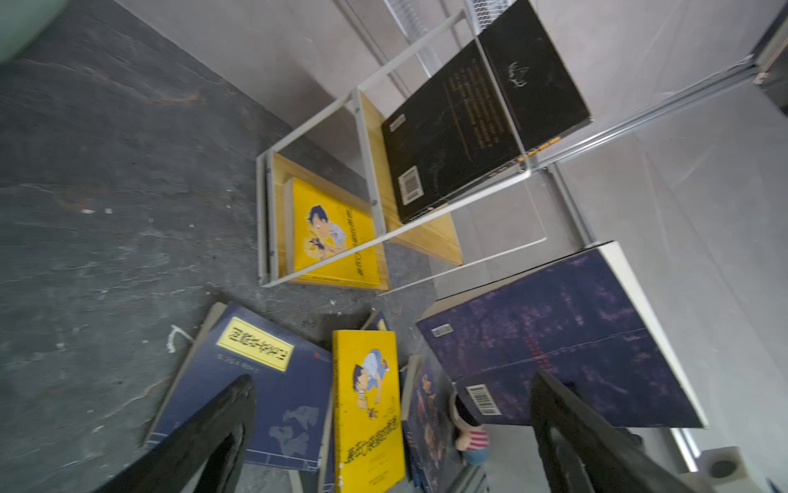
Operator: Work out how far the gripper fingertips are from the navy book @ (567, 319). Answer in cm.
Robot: 22.7 cm
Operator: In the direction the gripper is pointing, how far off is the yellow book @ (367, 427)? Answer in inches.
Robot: 7.6 in
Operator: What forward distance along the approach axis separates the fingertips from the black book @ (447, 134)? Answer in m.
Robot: 0.268 m
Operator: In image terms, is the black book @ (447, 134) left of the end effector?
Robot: no
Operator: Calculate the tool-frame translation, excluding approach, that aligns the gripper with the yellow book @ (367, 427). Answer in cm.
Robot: left by 3.6 cm, then down by 34.6 cm
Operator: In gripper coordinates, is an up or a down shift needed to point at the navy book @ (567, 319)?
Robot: down
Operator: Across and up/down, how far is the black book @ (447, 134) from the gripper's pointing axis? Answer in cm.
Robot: right by 6.6 cm, then up by 4.1 cm
